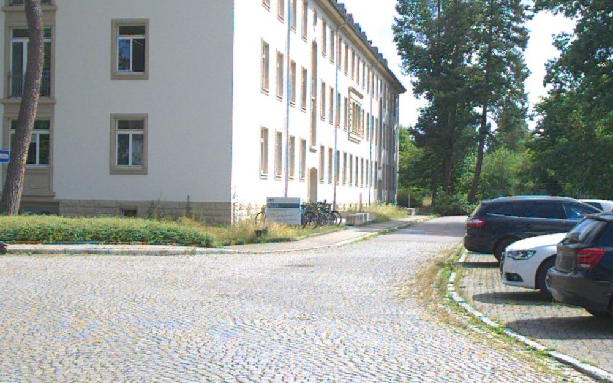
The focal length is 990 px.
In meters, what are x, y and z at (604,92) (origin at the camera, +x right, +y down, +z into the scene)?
(17.00, -5.39, 56.31)

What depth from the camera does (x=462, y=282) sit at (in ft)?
59.8

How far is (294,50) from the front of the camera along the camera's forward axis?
162 ft

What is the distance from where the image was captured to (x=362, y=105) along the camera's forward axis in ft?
248

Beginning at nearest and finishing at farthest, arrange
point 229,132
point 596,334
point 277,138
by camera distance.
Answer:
point 596,334
point 229,132
point 277,138

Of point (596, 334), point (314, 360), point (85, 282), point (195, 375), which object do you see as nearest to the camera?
point (195, 375)

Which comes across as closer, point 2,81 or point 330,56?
point 2,81

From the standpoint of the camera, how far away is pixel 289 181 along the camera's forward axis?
4862cm

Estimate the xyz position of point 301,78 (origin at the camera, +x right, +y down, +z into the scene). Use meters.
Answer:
(-0.24, -5.60, 51.45)

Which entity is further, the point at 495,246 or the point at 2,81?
the point at 2,81

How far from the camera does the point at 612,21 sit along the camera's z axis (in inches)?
2160

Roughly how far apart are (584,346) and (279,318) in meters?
3.58

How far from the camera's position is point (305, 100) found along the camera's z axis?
172ft

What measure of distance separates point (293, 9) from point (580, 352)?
40668 mm

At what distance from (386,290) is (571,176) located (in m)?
42.1

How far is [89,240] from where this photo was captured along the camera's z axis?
2750 centimetres

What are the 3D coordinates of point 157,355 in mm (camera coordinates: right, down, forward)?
(-1389, 1462, 9236)

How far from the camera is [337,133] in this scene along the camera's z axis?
208ft

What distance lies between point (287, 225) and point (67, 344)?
85.7 ft

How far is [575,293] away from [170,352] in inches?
213

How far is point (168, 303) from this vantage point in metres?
13.7

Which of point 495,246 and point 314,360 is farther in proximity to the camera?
point 495,246

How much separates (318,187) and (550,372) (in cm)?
4762
